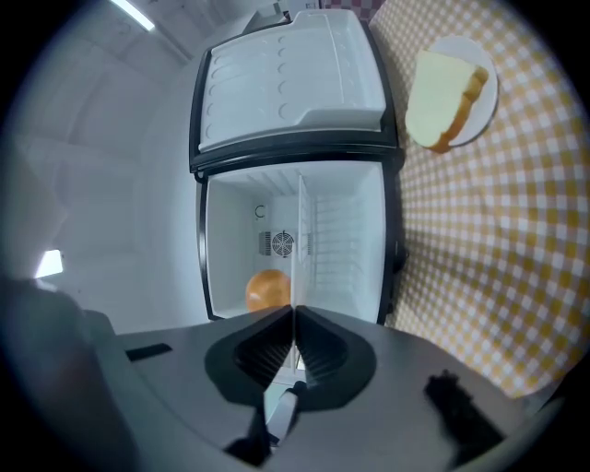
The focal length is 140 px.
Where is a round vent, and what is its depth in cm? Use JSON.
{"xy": [283, 241], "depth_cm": 49.9}
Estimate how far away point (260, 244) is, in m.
0.514
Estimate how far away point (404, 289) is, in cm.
23.6
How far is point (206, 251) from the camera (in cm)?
32.0
